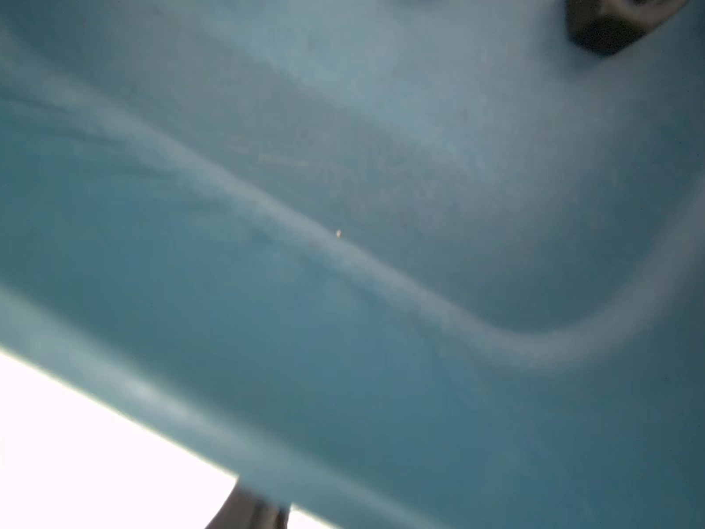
Could the gripper sweep through the whole left half of the photo and hit the part of the dark teal storage box at 604,177?
no
Is the dark teal storage box at 604,177 farther from the left or right edge of the photo?
left
